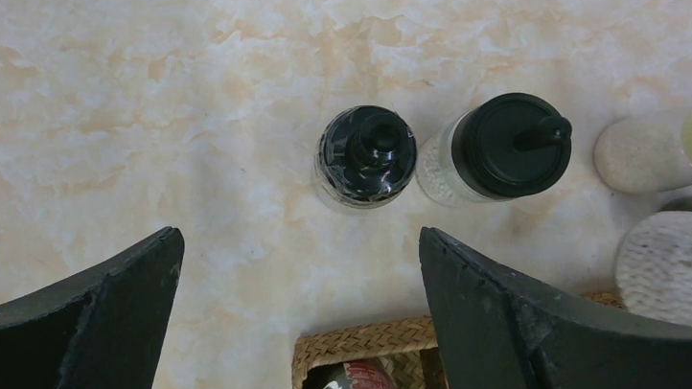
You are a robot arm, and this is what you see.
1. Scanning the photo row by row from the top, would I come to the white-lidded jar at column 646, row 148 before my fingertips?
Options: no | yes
yes
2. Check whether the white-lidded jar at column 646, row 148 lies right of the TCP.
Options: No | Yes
Yes
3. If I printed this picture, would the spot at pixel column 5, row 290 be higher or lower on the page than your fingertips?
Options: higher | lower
lower
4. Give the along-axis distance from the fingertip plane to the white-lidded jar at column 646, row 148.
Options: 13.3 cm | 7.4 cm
13.3 cm
